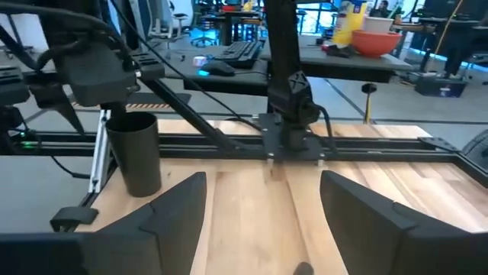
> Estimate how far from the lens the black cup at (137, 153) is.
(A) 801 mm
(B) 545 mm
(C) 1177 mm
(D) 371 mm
D
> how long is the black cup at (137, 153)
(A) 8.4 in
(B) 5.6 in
B
